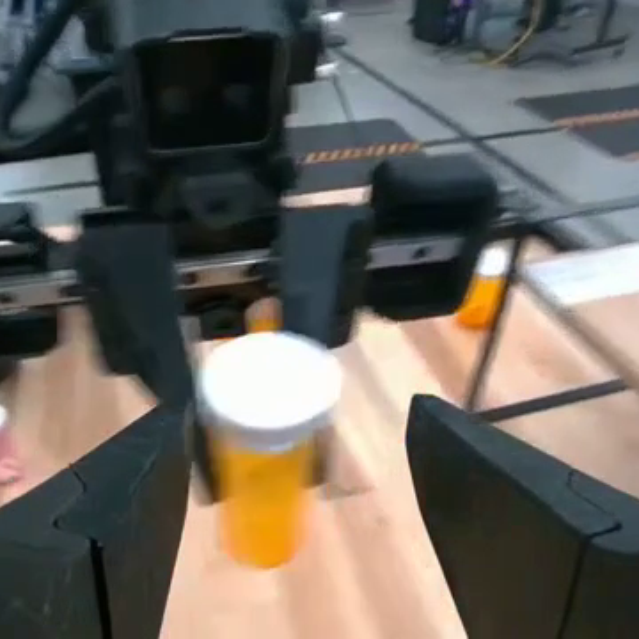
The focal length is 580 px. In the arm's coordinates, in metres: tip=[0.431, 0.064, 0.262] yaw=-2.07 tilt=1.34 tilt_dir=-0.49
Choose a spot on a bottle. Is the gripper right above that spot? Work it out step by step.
Bottle: at (261, 480)
Going straight down, the gripper lands at: (304, 421)
Gap right in the picture ≈ -0.008 m
Gap up in the picture ≈ -0.002 m
Picture right, in the arm's axes = (cos(yaw), sin(yaw)) = (cos(-2.07), sin(-2.07)) = (-0.479, -0.878)
Picture up, in the arm's axes = (-sin(yaw), cos(yaw)) = (0.878, -0.479)
Move = gap right × picture right + gap up × picture up = -0.008 × (-0.479, -0.878) + (-0.002) × (0.878, -0.479) = (0.002, 0.008) m
Target = tip + move = (0.431, 0.064) + (0.002, 0.008) = (0.433, 0.072) m
Distance to move = √(0.002² + 0.008²) = 0.008 m
Lined up (within 0.02 m)? 0.008 < 0.02, so yes
